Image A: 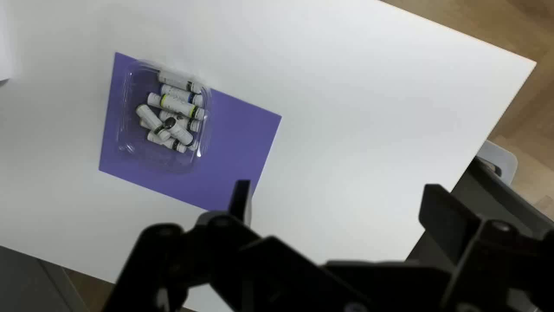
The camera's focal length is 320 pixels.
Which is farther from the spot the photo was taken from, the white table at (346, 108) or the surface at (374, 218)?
the surface at (374, 218)

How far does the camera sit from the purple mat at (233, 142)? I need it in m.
0.631 m

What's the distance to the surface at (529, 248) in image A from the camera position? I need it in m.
0.113 m

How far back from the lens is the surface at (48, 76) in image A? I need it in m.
0.610 m

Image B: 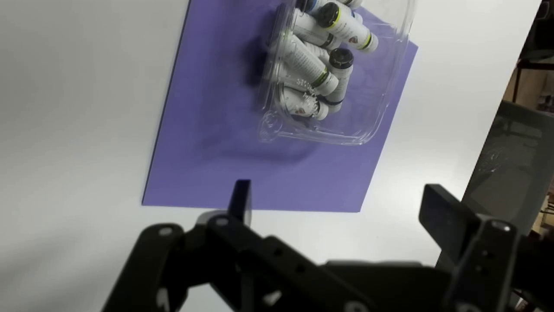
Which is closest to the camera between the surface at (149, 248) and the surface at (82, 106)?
the surface at (149, 248)

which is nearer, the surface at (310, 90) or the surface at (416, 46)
the surface at (310, 90)

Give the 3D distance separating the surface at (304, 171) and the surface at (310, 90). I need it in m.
0.111 m

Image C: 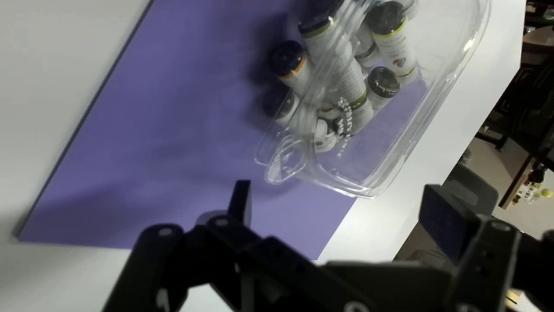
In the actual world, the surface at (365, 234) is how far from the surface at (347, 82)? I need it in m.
0.361 m

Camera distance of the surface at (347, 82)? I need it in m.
0.204 m

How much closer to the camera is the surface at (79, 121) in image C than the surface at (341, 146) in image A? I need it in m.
0.464 m

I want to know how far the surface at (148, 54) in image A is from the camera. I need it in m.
0.577 m

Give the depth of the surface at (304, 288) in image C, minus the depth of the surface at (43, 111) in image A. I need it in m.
-0.564 m

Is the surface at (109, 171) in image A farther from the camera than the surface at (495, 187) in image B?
nope

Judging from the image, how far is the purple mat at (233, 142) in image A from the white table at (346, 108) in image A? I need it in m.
0.229 m

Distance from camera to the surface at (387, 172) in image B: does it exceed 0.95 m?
nope

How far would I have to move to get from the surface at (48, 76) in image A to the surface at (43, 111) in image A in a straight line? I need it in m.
0.075 m

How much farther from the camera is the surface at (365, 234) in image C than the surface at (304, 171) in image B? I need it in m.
0.103 m

